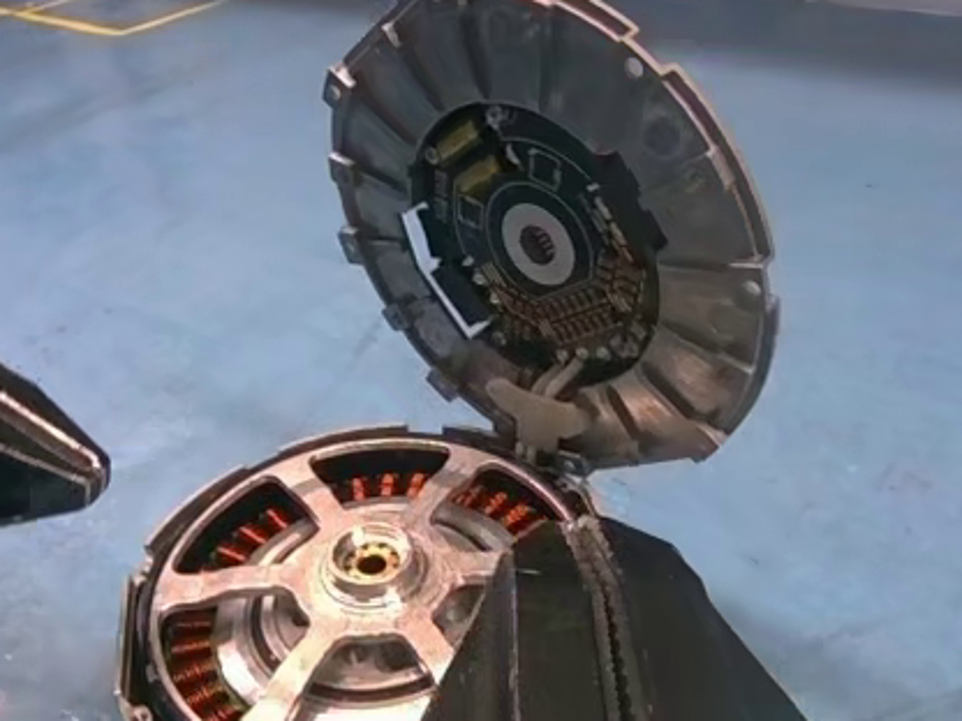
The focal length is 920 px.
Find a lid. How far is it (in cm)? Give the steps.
Location: (560, 236)
Edges: (400, 3), (713, 447)
Span in the image = √((713 − 400)² + (447 − 3)²) = 543 px
Actual span ≈ 9.1 cm
Depth = focal length × actual span / span in the image = 920 × 9.1 / 543 = 15.4 cm
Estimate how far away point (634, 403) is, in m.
0.170
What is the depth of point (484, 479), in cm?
19.4
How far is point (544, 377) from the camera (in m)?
0.183
